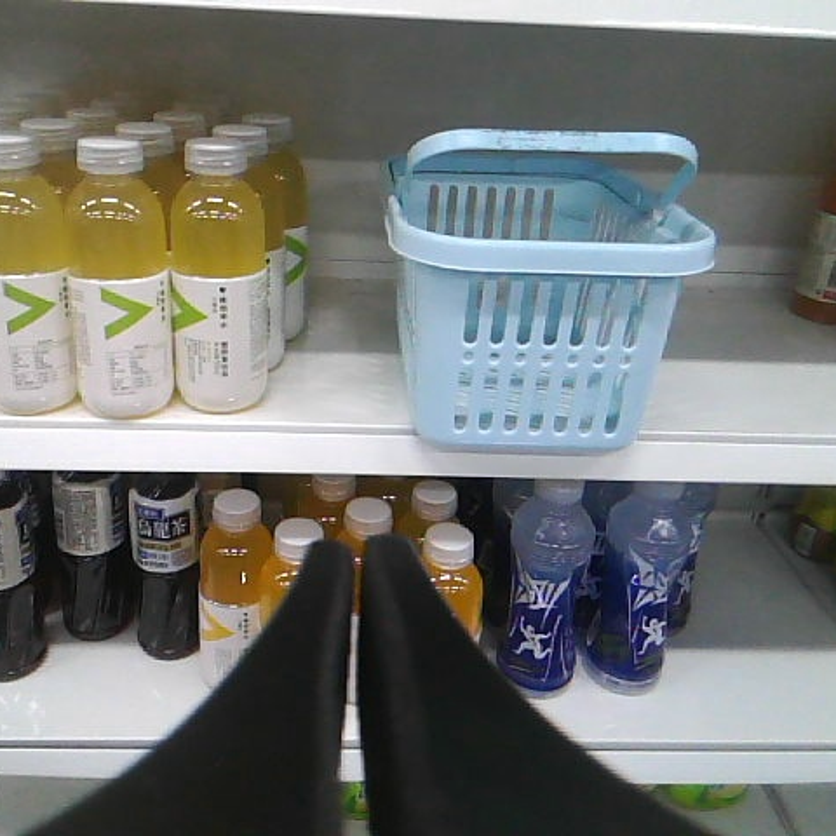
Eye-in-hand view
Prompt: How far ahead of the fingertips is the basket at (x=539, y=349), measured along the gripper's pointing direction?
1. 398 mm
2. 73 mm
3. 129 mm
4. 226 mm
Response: 1

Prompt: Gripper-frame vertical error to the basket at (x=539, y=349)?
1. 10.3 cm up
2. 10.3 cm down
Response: 2

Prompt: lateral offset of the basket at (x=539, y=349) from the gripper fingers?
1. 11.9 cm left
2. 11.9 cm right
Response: 2

